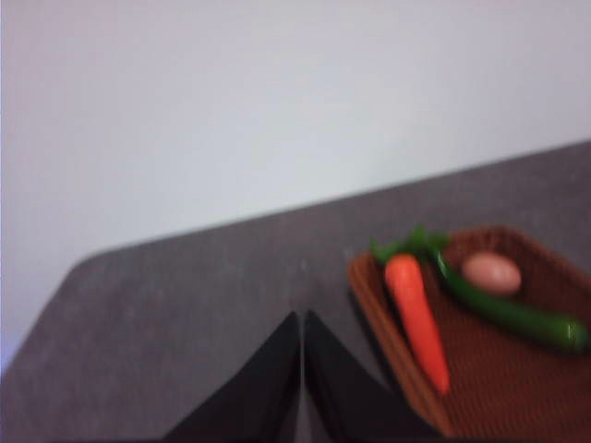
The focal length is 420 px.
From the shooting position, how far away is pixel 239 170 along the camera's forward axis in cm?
73.8

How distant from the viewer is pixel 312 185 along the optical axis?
2.540 feet

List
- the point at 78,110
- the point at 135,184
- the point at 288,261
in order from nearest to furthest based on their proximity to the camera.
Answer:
the point at 288,261
the point at 78,110
the point at 135,184

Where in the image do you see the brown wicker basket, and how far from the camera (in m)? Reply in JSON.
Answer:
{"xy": [499, 389], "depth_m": 0.348}

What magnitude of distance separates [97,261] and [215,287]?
27.6 centimetres

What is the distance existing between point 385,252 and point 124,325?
0.352 meters

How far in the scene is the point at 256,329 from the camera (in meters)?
0.493

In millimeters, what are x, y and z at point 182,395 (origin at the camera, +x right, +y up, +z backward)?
(-121, -175, -425)

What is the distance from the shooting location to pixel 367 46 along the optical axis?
2.257 feet

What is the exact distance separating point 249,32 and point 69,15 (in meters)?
0.257

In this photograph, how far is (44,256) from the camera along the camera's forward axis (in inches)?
29.28

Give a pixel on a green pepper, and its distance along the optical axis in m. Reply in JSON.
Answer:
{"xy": [508, 309], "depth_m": 0.389}

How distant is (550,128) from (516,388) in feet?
2.083

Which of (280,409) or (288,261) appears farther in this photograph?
(288,261)

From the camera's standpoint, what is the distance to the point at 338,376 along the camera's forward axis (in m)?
0.084

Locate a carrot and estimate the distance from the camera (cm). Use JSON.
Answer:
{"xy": [417, 318], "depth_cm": 38.5}

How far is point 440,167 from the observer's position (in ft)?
2.635

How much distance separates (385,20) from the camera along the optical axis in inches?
26.63

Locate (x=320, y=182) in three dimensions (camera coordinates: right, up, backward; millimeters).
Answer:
(34, 74, -773)

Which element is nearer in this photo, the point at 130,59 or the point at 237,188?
the point at 130,59

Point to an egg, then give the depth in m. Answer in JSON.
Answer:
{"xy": [491, 273], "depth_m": 0.429}
